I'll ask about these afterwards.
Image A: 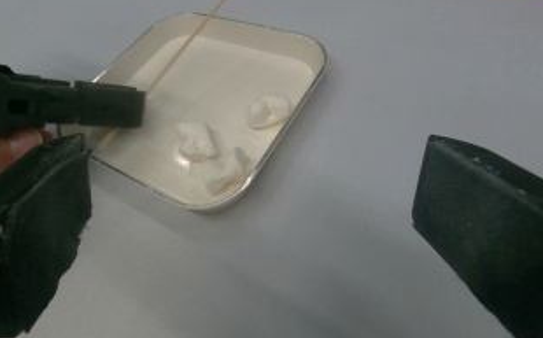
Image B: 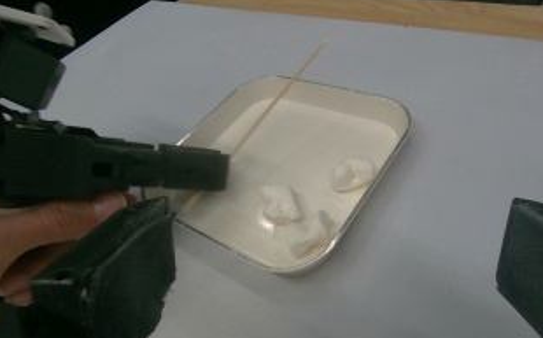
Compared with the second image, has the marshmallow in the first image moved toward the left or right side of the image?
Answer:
left
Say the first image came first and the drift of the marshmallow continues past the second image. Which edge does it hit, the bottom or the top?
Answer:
the bottom
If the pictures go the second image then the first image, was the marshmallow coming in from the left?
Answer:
no
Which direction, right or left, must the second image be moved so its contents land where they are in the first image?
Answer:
left
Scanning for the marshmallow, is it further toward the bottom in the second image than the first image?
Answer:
yes
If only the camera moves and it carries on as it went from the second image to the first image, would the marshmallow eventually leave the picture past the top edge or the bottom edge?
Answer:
the top edge
